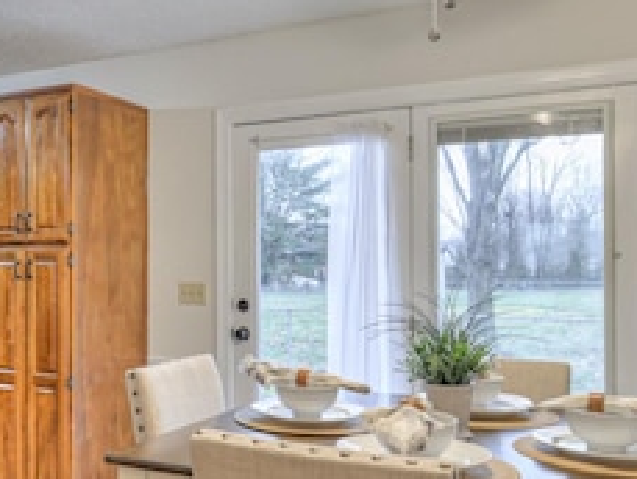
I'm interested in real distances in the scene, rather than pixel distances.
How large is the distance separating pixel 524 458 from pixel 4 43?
3.24 m

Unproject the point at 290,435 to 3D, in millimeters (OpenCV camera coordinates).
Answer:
(-81, 479, 1920)

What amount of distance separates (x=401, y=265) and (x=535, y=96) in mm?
891

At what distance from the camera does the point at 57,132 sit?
11.9ft

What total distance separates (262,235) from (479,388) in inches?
69.0

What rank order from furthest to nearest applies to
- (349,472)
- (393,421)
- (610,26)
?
(610,26)
(393,421)
(349,472)

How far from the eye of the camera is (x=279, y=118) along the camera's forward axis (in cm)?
388

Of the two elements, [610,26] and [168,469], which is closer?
[168,469]

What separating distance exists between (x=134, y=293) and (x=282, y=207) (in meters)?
0.91

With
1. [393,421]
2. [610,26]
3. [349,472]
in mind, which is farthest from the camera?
[610,26]

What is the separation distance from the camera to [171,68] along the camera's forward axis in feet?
13.6

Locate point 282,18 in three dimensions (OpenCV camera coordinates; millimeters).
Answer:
(-200, -1046, 3760)

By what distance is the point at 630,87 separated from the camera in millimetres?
3401

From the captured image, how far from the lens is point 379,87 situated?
12.2 ft

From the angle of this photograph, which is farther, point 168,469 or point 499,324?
point 499,324

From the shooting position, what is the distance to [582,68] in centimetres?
343

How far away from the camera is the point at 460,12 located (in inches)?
143

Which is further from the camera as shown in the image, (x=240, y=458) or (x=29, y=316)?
(x=29, y=316)

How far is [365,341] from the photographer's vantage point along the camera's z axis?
3.70 meters

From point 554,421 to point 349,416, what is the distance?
2.13 feet

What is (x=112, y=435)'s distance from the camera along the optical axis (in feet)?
12.6

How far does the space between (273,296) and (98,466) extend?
1213 millimetres

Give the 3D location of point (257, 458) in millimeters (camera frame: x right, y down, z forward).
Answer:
(-112, 373, 1329)
